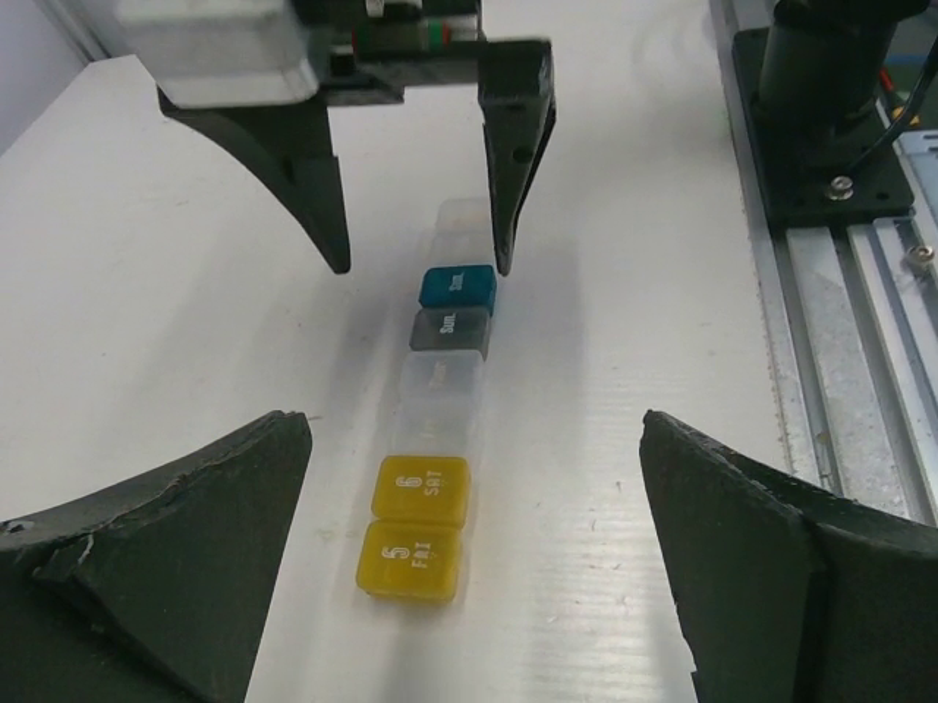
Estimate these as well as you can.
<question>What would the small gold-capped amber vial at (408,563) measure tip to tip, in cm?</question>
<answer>4.0</answer>
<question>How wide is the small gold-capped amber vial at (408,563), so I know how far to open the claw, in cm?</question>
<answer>2.9</answer>
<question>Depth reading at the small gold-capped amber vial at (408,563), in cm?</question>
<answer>22.9</answer>
